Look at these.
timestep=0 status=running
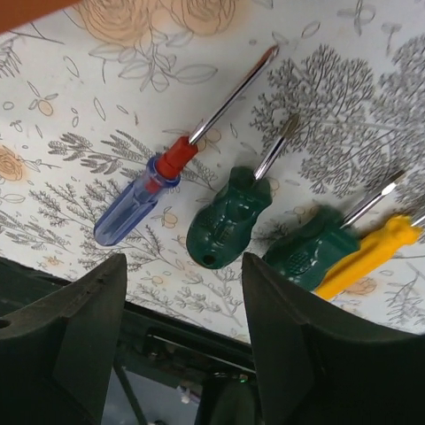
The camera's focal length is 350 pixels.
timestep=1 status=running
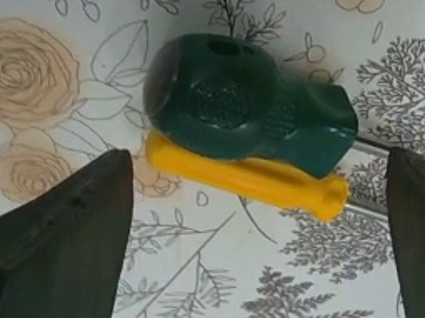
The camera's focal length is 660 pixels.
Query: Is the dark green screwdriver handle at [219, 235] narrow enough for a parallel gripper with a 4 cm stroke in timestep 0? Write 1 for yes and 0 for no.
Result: 1
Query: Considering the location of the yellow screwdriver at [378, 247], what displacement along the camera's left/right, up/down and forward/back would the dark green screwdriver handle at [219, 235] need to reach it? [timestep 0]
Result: Right: 8.3 cm, then down: 0.6 cm, then back: 0.3 cm
